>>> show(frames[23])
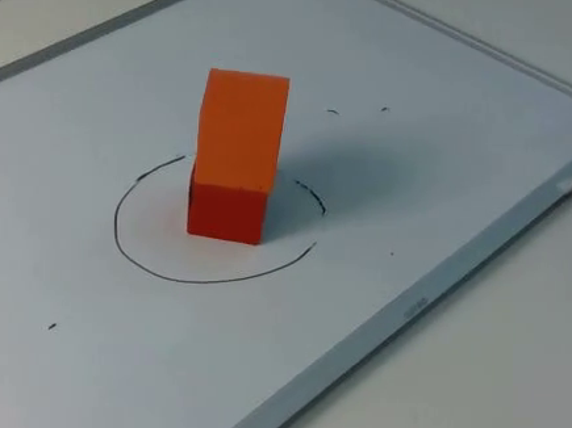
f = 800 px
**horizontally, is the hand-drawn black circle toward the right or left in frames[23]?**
left

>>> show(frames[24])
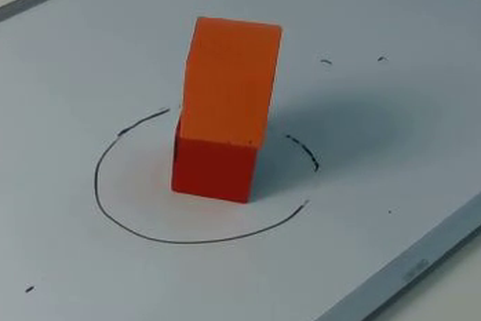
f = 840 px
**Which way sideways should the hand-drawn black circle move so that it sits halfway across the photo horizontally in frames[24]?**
right

